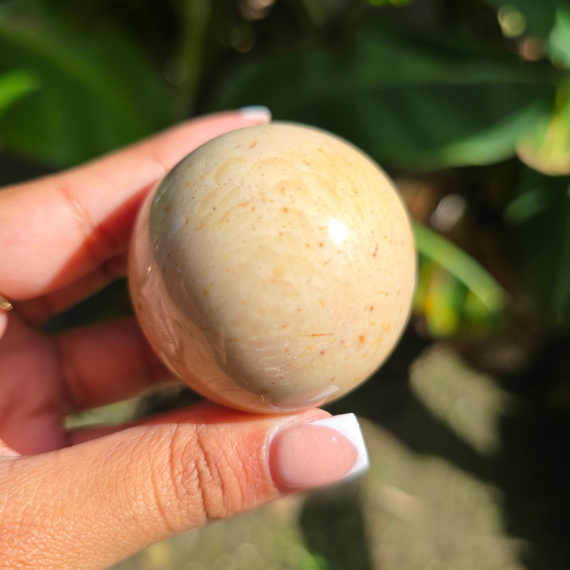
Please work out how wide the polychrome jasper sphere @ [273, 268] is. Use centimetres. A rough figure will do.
6
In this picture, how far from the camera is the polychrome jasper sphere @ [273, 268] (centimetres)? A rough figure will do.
15
